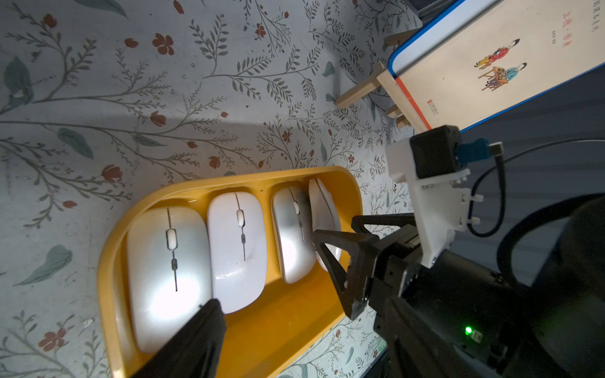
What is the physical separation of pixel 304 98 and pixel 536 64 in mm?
285

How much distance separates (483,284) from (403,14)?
0.553m

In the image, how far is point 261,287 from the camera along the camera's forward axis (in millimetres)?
216

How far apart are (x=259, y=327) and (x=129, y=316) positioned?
12.1 cm

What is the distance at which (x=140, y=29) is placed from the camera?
16.9cm

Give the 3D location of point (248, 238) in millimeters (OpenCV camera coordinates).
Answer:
(-51, 44, 202)

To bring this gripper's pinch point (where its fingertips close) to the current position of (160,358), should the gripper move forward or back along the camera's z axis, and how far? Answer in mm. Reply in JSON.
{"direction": "back", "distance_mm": 31}

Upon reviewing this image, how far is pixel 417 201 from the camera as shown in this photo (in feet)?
0.500

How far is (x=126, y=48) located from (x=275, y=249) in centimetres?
21.8

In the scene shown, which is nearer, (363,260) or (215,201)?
(363,260)

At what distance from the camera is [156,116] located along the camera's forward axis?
177mm

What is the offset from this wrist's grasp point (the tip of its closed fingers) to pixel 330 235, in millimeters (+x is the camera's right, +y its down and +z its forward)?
(26, -10, 102)

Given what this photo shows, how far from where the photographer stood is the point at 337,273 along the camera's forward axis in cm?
19.0

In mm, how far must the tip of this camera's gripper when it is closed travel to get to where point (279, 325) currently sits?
160

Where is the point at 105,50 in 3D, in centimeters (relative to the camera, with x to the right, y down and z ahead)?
(-14.4, -9.5, 15.5)

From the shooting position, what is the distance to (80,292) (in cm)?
14.9

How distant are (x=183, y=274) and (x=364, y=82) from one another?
11.81 inches

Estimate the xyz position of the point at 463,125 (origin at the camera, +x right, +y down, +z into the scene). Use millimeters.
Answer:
(258, -95, 339)

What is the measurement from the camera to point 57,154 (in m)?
0.141

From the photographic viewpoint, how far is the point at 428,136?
0.476ft

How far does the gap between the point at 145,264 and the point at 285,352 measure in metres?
0.142

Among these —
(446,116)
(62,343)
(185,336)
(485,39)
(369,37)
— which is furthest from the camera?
(369,37)

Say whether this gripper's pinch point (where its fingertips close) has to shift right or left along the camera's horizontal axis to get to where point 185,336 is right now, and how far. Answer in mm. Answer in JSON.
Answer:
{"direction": "left", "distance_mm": 40}

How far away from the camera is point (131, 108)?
166mm

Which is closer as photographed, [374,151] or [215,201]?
[215,201]

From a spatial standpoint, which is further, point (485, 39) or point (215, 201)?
point (485, 39)

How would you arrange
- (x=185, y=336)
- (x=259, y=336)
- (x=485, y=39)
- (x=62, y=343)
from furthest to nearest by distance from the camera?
(x=485, y=39) > (x=259, y=336) > (x=62, y=343) > (x=185, y=336)
